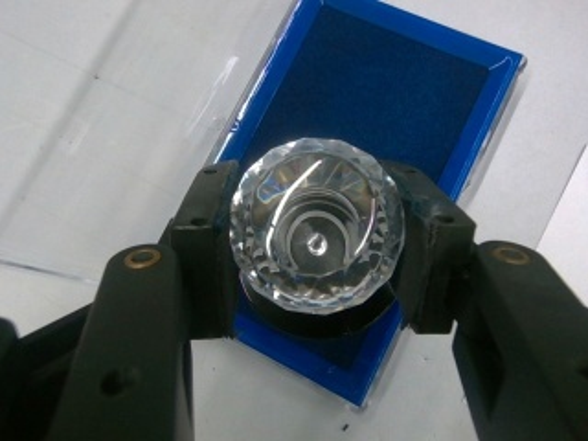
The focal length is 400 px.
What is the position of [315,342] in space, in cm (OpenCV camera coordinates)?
(0.7, 4.1, 13.3)

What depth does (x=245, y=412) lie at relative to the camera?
0.478 feet

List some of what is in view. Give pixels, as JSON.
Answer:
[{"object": "clear faceted stamp", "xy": [316, 221]}]

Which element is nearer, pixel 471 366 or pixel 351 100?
pixel 471 366

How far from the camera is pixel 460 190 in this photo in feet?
0.45

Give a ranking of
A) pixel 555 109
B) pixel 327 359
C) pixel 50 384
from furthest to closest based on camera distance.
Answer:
pixel 555 109 > pixel 327 359 > pixel 50 384

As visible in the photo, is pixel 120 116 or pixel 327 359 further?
pixel 120 116

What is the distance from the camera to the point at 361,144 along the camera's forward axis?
14.1 cm

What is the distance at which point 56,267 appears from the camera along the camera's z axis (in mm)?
160

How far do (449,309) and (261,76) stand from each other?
0.341 ft

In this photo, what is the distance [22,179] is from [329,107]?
0.13 m

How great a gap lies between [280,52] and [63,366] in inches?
4.85

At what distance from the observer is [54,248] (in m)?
0.16

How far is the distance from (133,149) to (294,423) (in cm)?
12.5

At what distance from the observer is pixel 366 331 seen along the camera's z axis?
131 millimetres

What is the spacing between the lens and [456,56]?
144 mm

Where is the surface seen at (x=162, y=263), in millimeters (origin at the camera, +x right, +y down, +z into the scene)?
(-25, 8, 76)

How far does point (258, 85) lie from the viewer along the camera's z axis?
0.15 metres
